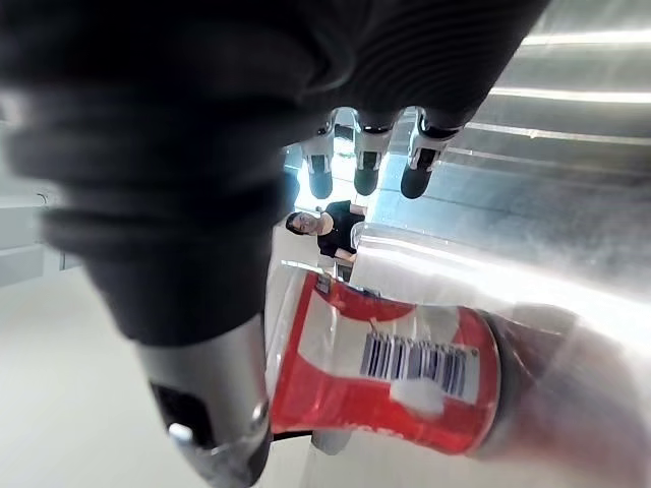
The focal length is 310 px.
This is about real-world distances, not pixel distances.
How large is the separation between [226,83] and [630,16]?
172 millimetres

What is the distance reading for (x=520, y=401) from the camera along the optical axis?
0.465ft

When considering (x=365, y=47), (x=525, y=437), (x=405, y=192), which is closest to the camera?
(x=365, y=47)

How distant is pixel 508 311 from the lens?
16.4cm

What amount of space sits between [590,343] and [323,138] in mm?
149

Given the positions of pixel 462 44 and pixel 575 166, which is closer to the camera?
pixel 462 44

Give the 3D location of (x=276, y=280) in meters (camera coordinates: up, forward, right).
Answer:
(-0.009, 0.123, -0.017)

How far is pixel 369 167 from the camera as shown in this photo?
17.4 cm

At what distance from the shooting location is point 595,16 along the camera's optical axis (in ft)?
0.42

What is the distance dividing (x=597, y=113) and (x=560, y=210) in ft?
0.14

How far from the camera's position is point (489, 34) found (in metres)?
0.07

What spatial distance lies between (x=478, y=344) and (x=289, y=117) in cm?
16.7

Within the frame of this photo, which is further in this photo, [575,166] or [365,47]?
[575,166]

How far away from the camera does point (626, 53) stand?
120 mm

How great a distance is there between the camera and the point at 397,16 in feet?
0.20

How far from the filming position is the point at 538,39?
0.494 ft

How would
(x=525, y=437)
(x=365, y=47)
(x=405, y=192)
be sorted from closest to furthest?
(x=365, y=47), (x=525, y=437), (x=405, y=192)

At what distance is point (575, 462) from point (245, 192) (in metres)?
0.15

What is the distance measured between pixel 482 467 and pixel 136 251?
176 mm

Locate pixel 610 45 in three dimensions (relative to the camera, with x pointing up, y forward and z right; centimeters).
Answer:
(8.9, 12.4, 12.1)

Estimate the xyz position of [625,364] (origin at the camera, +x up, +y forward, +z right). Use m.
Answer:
(-0.039, 0.109, 0.110)

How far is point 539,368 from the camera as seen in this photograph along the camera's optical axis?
0.14 meters

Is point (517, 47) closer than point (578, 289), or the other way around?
point (517, 47)
